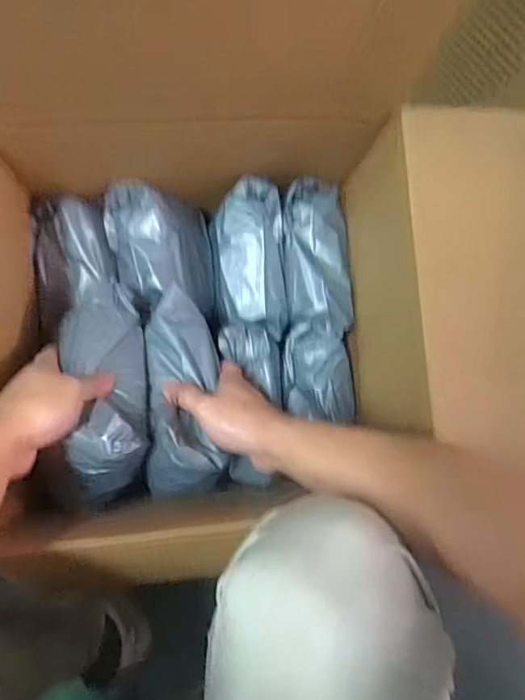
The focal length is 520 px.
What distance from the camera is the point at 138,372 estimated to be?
1.644ft

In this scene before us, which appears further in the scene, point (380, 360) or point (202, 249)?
point (202, 249)

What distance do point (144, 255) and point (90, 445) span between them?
9.10 inches

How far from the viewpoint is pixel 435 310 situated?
442 millimetres

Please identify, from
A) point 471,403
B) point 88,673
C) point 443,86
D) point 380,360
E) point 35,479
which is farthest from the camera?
point 443,86

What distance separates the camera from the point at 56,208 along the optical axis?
0.567 m

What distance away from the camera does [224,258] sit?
0.603m

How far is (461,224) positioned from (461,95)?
14.36 inches

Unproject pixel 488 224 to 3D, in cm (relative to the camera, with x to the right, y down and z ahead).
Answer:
(19.5, -10.8, 45.0)

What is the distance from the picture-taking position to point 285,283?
1.968ft

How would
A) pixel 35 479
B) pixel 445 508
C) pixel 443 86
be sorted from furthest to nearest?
pixel 443 86 > pixel 35 479 > pixel 445 508

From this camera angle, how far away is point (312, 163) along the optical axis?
1.866 feet

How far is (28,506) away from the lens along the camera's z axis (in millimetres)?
481

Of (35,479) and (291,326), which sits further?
(291,326)

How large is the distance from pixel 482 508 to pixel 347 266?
358mm

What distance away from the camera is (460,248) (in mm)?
448

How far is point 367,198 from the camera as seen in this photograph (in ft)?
1.783

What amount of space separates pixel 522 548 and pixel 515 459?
0.551 ft

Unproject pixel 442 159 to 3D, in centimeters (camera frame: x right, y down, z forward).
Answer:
(15.3, -16.2, 44.5)

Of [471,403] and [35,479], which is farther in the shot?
[35,479]

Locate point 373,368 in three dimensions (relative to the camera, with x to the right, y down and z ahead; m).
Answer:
(0.122, 0.020, 0.573)

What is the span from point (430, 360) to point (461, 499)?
15.0 centimetres

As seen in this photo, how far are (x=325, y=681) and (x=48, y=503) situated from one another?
1.069 feet
